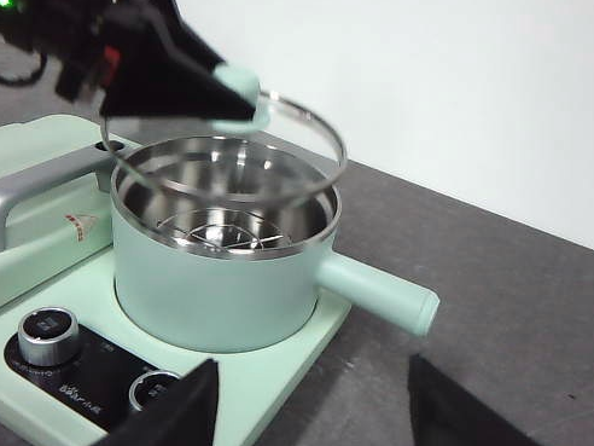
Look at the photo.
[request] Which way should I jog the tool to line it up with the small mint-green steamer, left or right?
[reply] Left
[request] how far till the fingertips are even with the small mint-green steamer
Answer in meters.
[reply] Roughly 0.193 m
